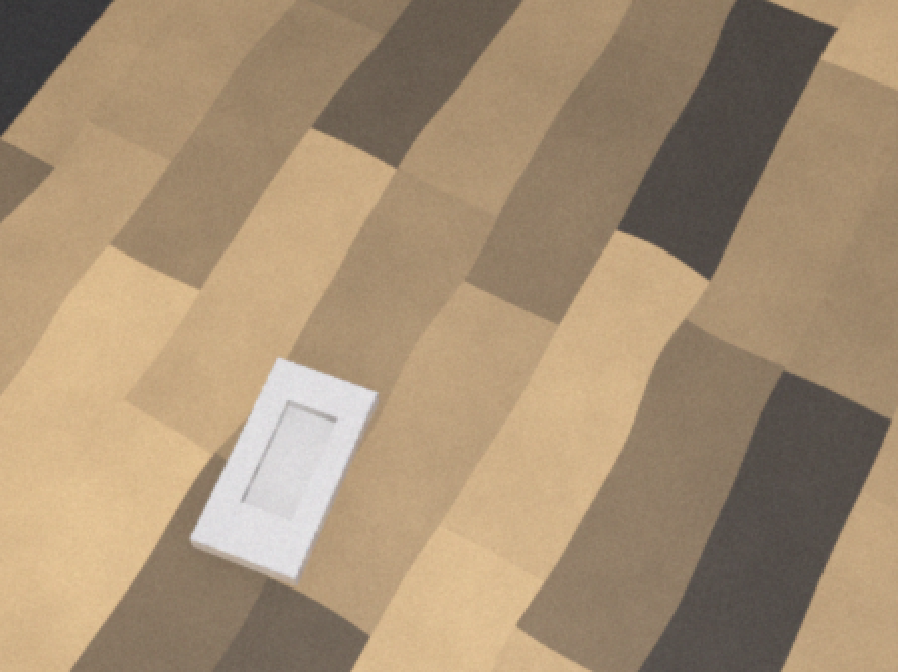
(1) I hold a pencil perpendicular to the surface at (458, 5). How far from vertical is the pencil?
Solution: 0 deg
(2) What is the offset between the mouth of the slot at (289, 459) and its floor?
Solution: 6 mm
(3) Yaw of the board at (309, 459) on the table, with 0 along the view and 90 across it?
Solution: 17 deg
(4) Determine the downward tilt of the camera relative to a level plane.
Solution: 62 deg
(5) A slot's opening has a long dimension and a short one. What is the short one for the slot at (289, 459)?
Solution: 20 mm
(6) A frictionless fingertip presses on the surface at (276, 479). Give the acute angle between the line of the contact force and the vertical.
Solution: 0 deg
